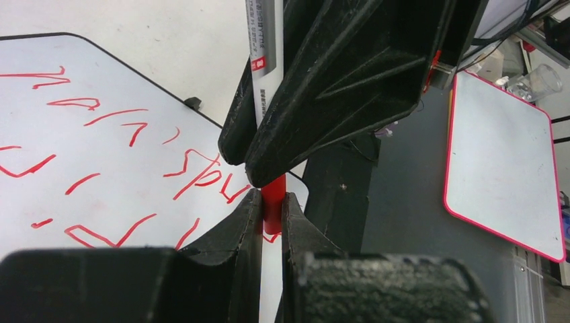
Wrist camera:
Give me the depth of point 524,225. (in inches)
approximately 24.3 in
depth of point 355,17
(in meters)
approximately 0.083 m
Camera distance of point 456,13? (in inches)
approximately 4.3 in
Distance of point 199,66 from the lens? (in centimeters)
approximately 49.5 cm
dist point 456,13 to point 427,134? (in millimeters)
approximately 592 mm
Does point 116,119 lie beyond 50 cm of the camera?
nope
